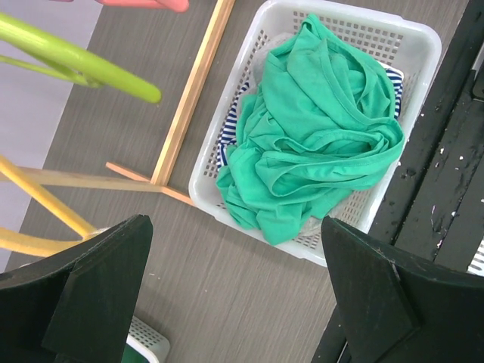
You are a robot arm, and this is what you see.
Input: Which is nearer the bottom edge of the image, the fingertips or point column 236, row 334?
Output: point column 236, row 334
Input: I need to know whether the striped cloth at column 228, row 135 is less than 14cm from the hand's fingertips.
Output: no
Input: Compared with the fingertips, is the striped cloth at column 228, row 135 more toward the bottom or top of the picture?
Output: top
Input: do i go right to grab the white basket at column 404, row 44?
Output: yes
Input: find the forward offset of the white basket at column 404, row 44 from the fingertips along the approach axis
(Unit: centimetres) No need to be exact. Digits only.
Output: 33
